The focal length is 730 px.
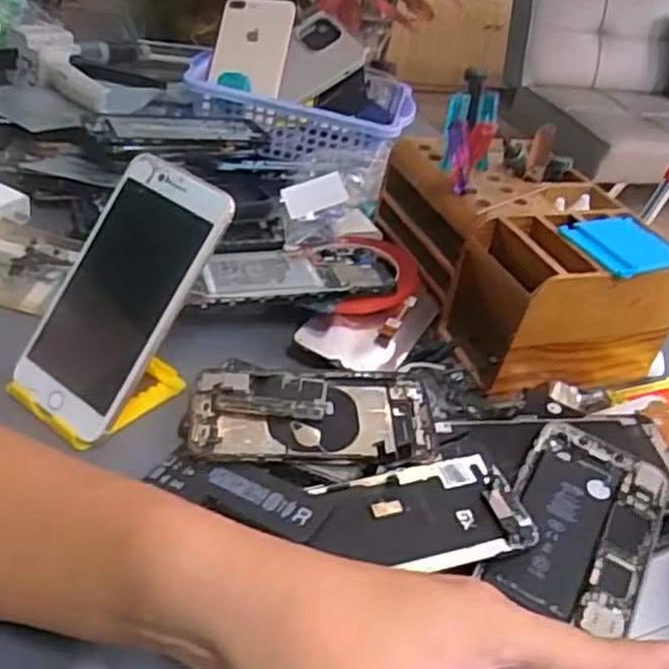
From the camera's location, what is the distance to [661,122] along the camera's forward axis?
7.665ft

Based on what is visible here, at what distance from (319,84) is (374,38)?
12.8 centimetres

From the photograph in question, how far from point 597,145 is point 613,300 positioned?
2.057m

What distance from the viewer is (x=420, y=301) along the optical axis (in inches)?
21.29

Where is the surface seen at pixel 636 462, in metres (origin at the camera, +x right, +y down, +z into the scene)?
(0.173, 0.074, 0.425)

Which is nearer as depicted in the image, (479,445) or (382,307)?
(479,445)

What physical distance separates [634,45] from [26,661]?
111.18 inches

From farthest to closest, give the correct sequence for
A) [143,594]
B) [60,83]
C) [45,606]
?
[60,83] → [45,606] → [143,594]

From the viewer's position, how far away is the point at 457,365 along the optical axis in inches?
20.46

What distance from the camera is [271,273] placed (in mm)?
521

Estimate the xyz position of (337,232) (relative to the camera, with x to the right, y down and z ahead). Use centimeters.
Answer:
(0.3, -8.2, 58.4)

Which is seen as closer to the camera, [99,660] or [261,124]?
[99,660]

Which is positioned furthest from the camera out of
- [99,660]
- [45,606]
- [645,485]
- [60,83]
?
[60,83]

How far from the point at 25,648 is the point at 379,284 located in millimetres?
319

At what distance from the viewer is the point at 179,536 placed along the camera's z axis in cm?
25.6

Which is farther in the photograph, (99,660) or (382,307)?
(382,307)

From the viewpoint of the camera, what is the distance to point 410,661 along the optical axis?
0.735 ft

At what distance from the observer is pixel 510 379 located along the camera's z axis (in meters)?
0.496

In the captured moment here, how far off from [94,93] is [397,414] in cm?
46.0

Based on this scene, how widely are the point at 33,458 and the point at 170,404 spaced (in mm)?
147

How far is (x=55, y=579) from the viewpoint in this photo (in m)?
0.271

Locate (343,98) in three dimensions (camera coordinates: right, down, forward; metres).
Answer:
(0.010, -0.251, 0.774)

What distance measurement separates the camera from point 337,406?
0.443 meters
